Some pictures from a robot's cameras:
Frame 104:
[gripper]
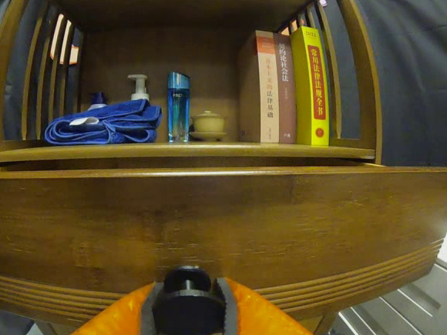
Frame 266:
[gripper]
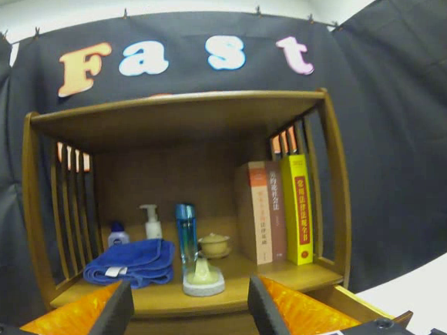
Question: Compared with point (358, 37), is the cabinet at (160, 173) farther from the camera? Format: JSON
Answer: {"answer": false}

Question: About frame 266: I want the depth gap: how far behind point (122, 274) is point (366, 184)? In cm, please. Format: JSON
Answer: {"answer_cm": 67.0}

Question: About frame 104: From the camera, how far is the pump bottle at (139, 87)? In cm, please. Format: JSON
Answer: {"answer_cm": 57.3}

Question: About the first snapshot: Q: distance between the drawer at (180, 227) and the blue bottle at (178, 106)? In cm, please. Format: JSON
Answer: {"answer_cm": 48.9}

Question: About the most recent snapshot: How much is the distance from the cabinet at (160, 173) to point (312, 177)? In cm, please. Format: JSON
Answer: {"answer_cm": 43.6}

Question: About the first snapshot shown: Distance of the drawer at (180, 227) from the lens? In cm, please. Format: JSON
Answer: {"answer_cm": 13.9}

